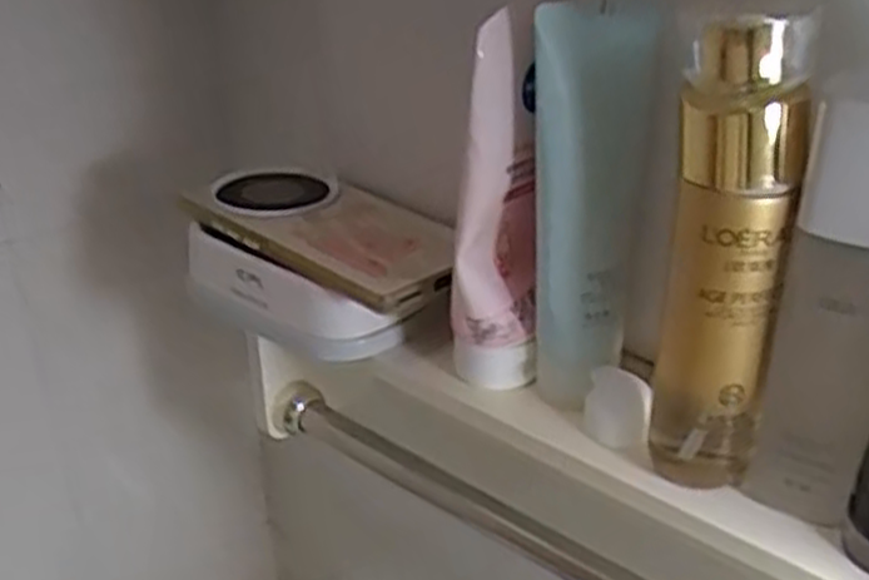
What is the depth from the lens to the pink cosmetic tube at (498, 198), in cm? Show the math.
Opposite edges: (493, 12), (491, 391)
True size across the view ≈ 15.9 cm
Size in pixels = √((493 - 491)² + (391 - 12)²) = 379 px
Focal length ≈ 950 px
Depth = focal length × true size / size in pixels = 950 × 15.9 / 379 = 39.9 cm
